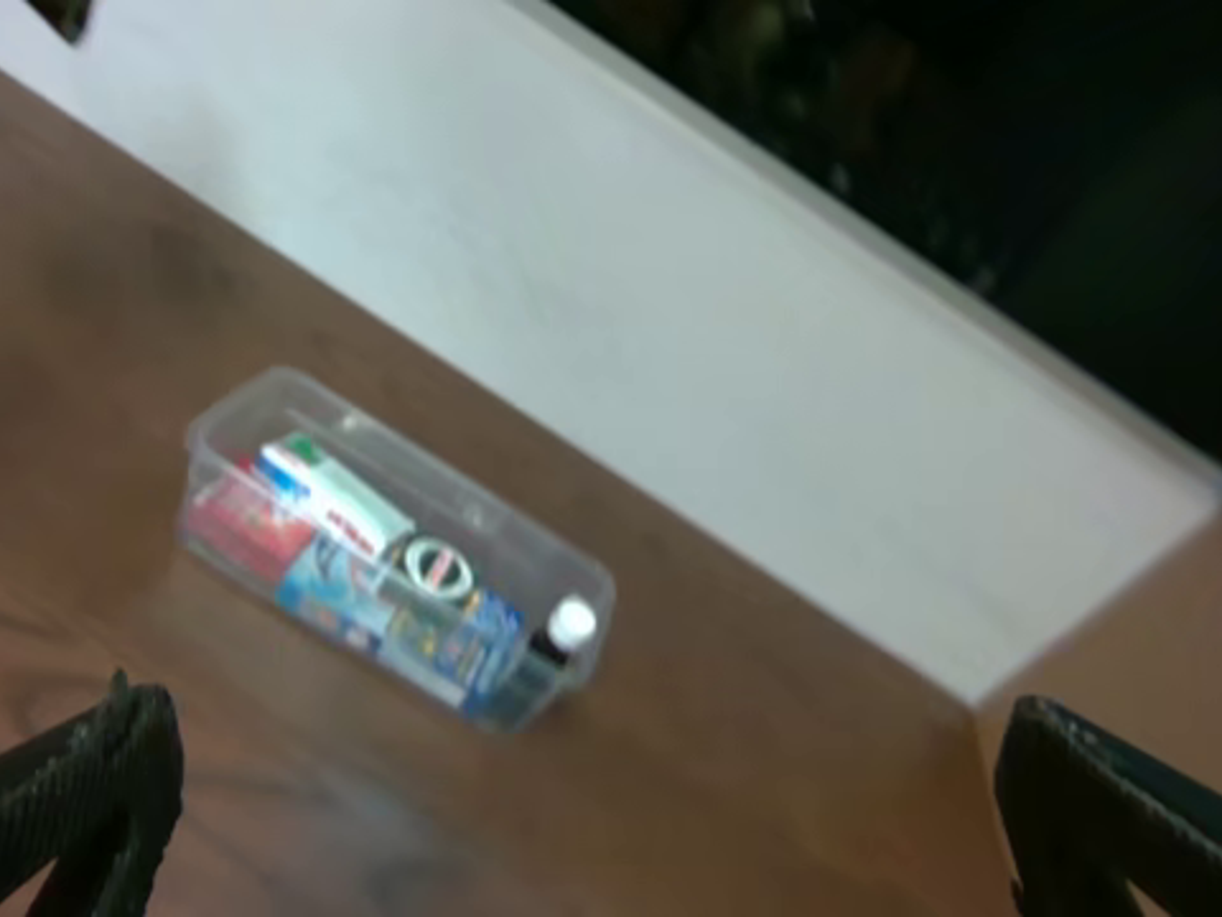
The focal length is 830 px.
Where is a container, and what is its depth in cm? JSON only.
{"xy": [383, 569], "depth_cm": 56.7}
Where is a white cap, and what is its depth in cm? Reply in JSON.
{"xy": [571, 627], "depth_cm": 58.4}
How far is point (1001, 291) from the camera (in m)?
0.890
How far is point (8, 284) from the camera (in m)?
0.698
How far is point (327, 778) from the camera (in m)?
0.530
